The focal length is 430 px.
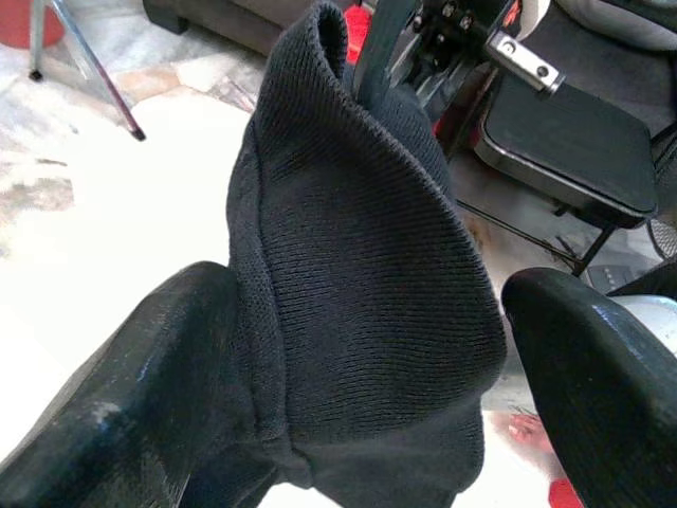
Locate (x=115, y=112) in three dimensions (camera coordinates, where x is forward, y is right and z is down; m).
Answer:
(1.138, -0.613, -0.371)

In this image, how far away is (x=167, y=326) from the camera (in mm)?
68

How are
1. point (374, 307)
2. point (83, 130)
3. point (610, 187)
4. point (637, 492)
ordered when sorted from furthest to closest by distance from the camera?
1. point (83, 130)
2. point (610, 187)
3. point (374, 307)
4. point (637, 492)

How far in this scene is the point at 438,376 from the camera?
9.4 centimetres

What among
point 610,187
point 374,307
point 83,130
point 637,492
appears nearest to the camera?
point 637,492

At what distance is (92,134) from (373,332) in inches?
48.05

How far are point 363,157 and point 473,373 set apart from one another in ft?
0.17

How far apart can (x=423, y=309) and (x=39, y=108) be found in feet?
4.39

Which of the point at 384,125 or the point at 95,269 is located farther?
the point at 95,269

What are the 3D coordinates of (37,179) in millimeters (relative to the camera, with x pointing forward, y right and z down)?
(980, -710, -166)

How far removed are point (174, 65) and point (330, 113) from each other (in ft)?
4.63

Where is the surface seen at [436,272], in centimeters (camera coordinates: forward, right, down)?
(8.9, 1.9, 0.4)

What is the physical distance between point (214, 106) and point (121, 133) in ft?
0.87

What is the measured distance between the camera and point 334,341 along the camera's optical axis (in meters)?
0.10

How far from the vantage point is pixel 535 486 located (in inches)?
31.59

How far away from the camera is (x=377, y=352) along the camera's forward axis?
0.319ft

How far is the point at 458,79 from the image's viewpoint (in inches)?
9.54

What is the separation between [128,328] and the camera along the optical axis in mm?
67

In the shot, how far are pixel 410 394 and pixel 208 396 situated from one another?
4.4 cm

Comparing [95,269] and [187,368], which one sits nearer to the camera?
[187,368]

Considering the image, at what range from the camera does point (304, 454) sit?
11.0 centimetres

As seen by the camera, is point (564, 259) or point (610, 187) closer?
point (610, 187)

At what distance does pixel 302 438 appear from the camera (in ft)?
0.34
